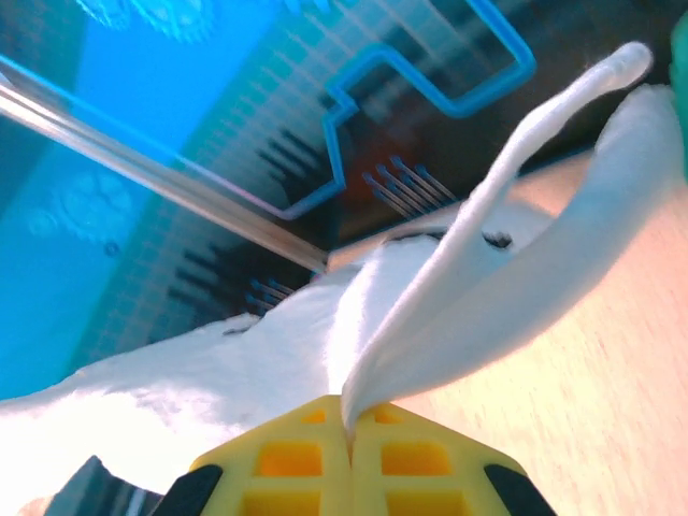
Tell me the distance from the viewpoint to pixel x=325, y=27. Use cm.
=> 50.9 cm
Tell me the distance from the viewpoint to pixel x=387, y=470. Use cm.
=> 6.9 cm
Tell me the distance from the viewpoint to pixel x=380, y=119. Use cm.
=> 61.9 cm
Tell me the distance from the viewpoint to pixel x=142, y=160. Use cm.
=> 84.8 cm
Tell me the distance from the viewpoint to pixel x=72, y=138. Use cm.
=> 78.7 cm
